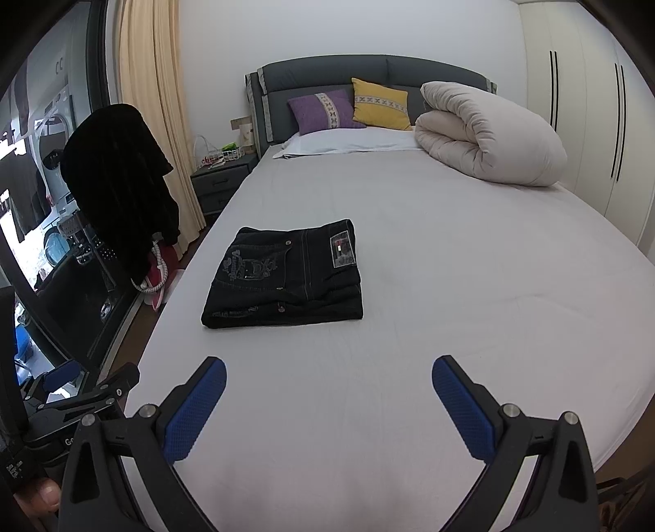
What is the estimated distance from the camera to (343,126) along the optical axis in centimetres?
149.2

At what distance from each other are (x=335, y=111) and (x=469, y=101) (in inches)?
39.80

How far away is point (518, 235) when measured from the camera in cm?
52.2

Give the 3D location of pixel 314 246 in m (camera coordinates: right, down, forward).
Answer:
(-0.022, -0.061, 0.413)

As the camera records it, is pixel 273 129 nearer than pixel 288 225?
No

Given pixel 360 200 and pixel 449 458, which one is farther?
pixel 360 200

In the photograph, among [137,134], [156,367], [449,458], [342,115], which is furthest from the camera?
[342,115]

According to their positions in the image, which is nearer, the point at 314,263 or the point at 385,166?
the point at 314,263

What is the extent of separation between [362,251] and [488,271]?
0.856 feet

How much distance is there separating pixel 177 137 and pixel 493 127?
197.1 centimetres

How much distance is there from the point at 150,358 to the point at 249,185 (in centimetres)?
79.9

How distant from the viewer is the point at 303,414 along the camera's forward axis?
0.254 meters

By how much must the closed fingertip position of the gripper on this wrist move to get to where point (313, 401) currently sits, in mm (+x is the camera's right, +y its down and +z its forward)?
(-17, 101, 137)

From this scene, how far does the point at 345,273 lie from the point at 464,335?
7.88 inches

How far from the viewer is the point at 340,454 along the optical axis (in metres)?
0.215

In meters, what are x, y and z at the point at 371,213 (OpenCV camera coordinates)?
(0.115, -0.179, 0.628)

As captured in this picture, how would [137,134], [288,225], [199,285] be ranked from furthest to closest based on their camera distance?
[137,134] → [288,225] → [199,285]

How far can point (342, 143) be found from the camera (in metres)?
1.341

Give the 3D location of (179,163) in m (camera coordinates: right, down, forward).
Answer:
(-1.096, -0.891, 1.474)

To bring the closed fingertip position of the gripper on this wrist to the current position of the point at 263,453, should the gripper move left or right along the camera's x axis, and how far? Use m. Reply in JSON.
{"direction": "left", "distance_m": 0.069}

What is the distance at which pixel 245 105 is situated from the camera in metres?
1.620

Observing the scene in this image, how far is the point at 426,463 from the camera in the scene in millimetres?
195

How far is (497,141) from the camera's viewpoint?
2.371 feet

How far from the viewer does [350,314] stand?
35.8 cm

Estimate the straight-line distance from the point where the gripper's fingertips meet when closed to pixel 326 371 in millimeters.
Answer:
184

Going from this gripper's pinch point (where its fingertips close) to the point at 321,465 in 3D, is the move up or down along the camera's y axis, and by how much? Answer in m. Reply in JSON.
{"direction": "down", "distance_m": 0.150}

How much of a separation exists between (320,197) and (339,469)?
700 mm
